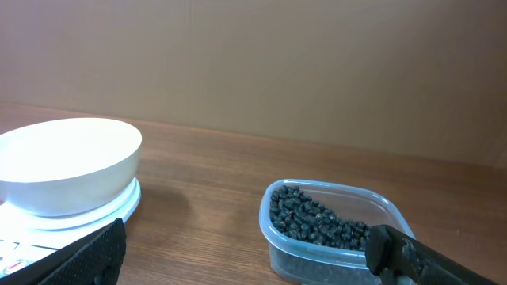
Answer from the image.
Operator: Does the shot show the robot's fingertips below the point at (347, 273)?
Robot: no
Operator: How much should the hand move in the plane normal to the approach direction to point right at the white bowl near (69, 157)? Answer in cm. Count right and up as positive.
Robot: -26.4, -10.2
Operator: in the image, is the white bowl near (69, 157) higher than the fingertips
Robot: yes
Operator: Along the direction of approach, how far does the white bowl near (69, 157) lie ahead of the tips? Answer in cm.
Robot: 25.1
